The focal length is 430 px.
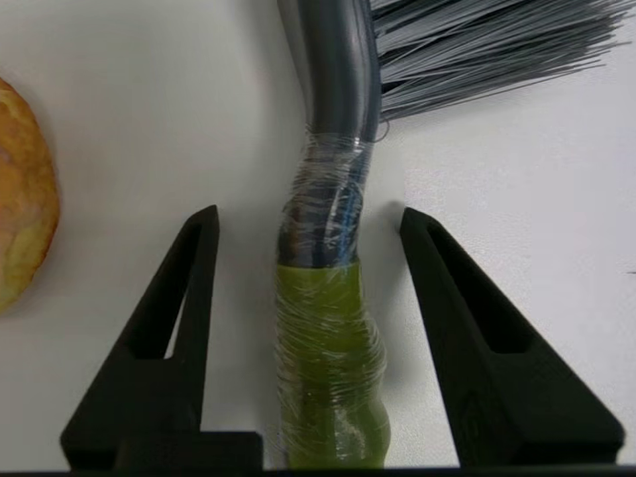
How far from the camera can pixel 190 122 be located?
124 millimetres

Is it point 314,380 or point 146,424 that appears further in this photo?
point 314,380

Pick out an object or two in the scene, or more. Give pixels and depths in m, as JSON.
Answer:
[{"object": "brush", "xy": [332, 218], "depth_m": 0.109}]

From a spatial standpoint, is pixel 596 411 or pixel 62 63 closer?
pixel 596 411

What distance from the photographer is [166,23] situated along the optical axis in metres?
0.122

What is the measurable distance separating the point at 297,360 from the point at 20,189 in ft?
0.266

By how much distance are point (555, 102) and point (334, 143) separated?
74mm

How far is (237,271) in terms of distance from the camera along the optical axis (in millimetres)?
128

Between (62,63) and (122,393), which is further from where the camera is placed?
(62,63)

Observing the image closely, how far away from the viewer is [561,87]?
13.5cm

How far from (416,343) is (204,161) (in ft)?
0.279

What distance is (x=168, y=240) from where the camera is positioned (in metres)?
0.125

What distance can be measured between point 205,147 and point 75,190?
0.134 feet

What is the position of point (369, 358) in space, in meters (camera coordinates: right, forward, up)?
(0.013, 0.112, -0.031)

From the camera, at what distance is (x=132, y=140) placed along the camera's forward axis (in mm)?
123

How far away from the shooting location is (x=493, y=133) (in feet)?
0.439

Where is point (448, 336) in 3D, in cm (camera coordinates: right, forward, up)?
(2.9, 9.8, -2.2)

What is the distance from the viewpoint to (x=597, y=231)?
13.9 cm
